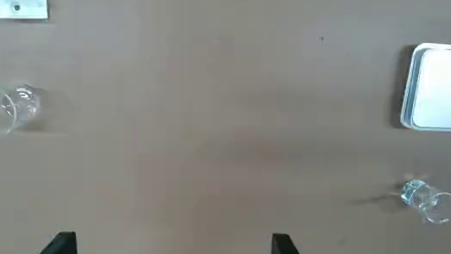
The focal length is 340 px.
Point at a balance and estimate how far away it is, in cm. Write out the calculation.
Position in the image: (438, 89)
Edges: (434, 130), (436, 43)
Span in the image = √((436 - 434)² + (130 - 43)²) = 87 px
Actual span ≈ 14.9 cm
Distance = focal length × actual span / span in the image = 340 × 14.9 / 87 = 58.2 cm
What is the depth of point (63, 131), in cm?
60.1
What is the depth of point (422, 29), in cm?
58.3
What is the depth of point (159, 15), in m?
0.564
